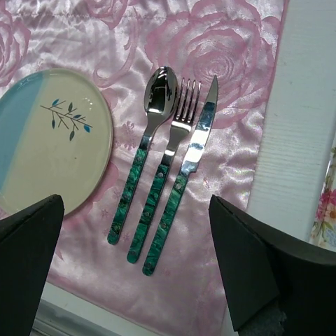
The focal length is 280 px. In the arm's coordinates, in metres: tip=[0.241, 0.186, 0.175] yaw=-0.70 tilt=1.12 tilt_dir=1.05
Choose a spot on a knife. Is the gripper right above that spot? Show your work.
Knife: pixel (171, 203)
Going straight down, the gripper lands at: (190, 215)
Error right in the picture ≈ -0.019 m
Error up in the picture ≈ 0.014 m
Picture right, in the arm's axes = (cos(yaw), sin(yaw)) = (cos(-0.70), sin(-0.70)) = (0.765, -0.644)
Picture up, in the arm's axes = (-sin(yaw), cos(yaw)) = (0.644, 0.765)
Move = error right · picture right + error up · picture up = -0.019 · (0.765, -0.644) + 0.014 · (0.644, 0.765) = (-0.006, 0.023) m
New position = tip + move = (0.241, 0.186) + (-0.006, 0.023) = (0.235, 0.209) m
Length of the move = √((-0.006)² + 0.023²) = 0.024 m
Lined up (within 0.02 m)? 0.024 ≥ 0.02, so no
